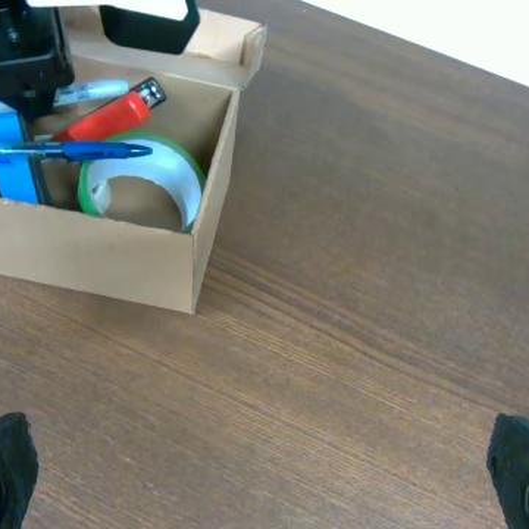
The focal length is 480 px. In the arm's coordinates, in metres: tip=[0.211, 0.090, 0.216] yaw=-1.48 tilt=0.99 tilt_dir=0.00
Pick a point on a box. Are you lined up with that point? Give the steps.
Box: at (112, 257)
Where the gripper would land if lowered vertically: (211, 518)
Offset right in the image ≈ -0.075 m
Offset up in the image ≈ 0.140 m
Image right, in the arm's axes = (cos(yaw), sin(yaw)) = (cos(-1.48), sin(-1.48)) = (0.091, -0.996)
Image up, in the arm's axes = (-sin(yaw), cos(yaw)) = (0.996, 0.091)
Move = offset right × image right + offset up × image up = -0.075 × (0.091, -0.996) + 0.140 × (0.996, 0.091) = (0.133, 0.087) m
Goal = tip + move = (0.211, 0.090) + (0.133, 0.087) = (0.344, 0.177) m
Length of the move = √(0.133² + 0.087²) = 0.159 m
Lined up (within 0.02 m)? 0.159 ≥ 0.02, so no
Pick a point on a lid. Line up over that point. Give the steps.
Lid: at (235, 46)
Where the gripper would land if lowered vertically: (211, 518)
Offset right in the image ≈ -0.007 m, after correcting for the viewing angle (in raw pixels, the point is right of the landing spot)
Offset up in the image ≈ 0.389 m
Image right, in the arm's axes = (cos(yaw), sin(yaw)) = (cos(-1.48), sin(-1.48)) = (0.091, -0.996)
Image up, in the arm's axes = (-sin(yaw), cos(yaw)) = (0.996, 0.091)
Move = offset right × image right + offset up × image up = -0.007 × (0.091, -0.996) + 0.389 × (0.996, 0.091) = (0.387, 0.042) m
Goal = tip + move = (0.211, 0.090) + (0.387, 0.042) = (0.598, 0.132) m
Length of the move = √(0.387² + 0.042²) = 0.389 m
Already lined up (within 0.02 m)? 0.389 ≥ 0.02, so no
